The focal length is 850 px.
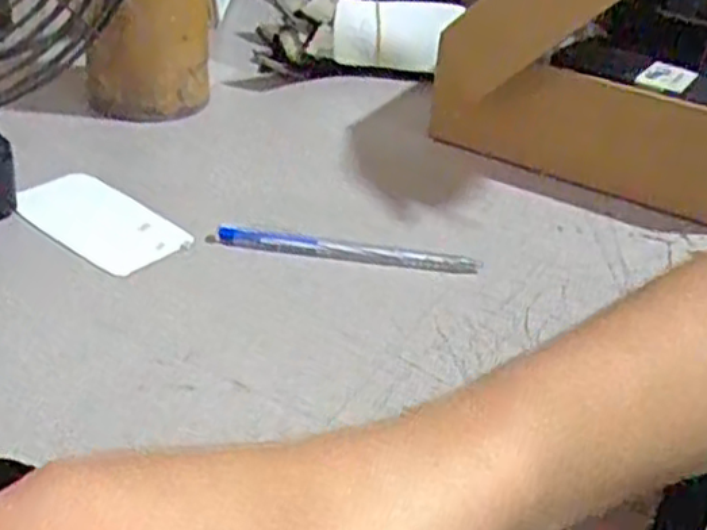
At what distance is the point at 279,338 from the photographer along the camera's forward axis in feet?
1.281

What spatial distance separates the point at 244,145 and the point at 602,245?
9.09 inches

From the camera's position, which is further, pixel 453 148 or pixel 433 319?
pixel 453 148

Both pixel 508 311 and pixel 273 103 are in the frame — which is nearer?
pixel 508 311

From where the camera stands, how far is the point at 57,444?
1.080 feet

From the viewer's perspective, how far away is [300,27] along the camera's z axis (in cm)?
66.9

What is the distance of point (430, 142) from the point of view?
1.877 feet

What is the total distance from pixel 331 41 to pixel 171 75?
15.3 centimetres

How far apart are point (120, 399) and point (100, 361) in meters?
0.026

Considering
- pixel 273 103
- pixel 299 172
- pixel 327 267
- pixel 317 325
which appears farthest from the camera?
pixel 273 103

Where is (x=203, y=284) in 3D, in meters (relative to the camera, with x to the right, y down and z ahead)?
(-0.074, 0.010, 0.422)

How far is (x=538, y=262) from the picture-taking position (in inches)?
18.45

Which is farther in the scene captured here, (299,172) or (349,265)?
(299,172)

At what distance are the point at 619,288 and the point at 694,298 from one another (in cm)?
16.7

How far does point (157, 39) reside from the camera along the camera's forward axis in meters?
0.544

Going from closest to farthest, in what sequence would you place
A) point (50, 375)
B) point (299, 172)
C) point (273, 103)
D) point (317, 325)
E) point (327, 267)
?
point (50, 375), point (317, 325), point (327, 267), point (299, 172), point (273, 103)

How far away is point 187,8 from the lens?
54.5 cm

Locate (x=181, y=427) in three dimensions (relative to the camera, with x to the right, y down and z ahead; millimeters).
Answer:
(-69, 65, 344)

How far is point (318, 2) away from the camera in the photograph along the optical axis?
655mm

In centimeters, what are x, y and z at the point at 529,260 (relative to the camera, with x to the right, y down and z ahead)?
(9.7, -0.3, 46.9)

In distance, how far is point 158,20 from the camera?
1.761 feet

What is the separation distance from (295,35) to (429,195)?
21.4 centimetres
